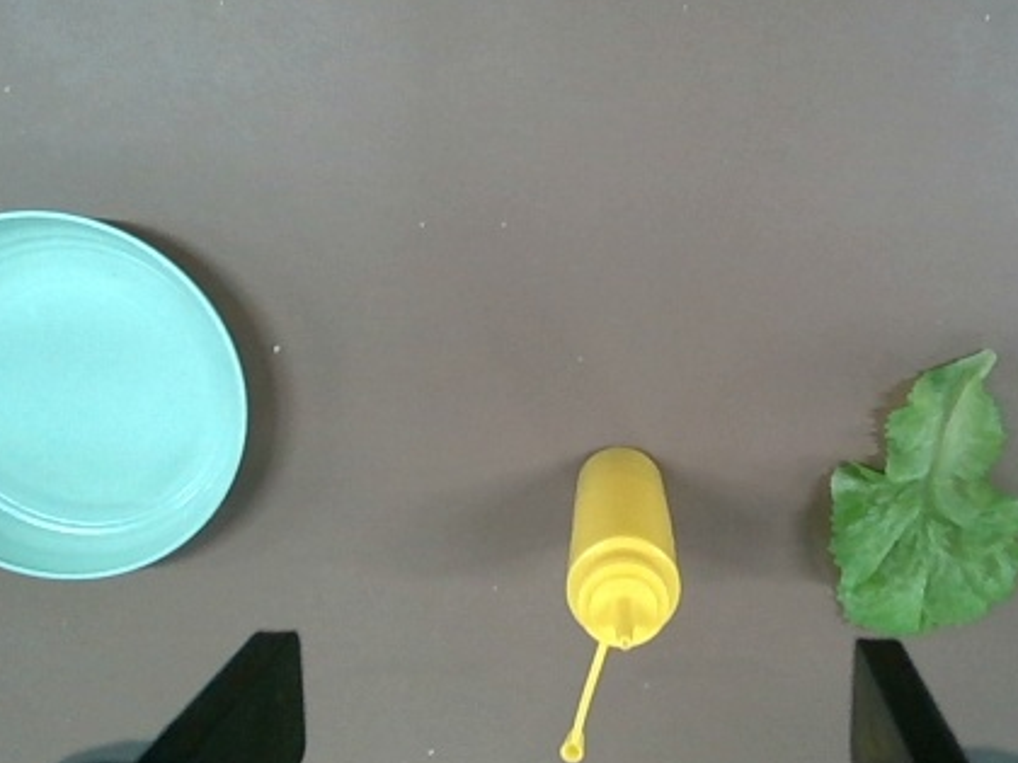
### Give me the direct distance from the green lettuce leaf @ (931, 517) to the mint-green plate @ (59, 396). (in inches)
About 19.1 inches.

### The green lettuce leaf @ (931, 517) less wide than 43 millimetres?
No.

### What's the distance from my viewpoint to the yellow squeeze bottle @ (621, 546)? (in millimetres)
About 395 millimetres.

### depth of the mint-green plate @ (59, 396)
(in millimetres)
About 505 millimetres.

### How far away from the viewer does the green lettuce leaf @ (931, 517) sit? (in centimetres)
About 53.0 centimetres.

